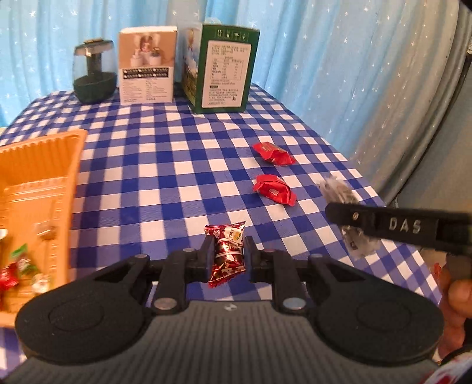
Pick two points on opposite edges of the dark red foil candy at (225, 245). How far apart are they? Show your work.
Real span ≈ 3.9 cm
Opposite edges: (224, 224), (228, 280)
Span in pixels = √((228 - 224)² + (280 - 224)²) = 56 px
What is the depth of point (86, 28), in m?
0.513
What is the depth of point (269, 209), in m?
0.305
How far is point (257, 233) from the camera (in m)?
0.272
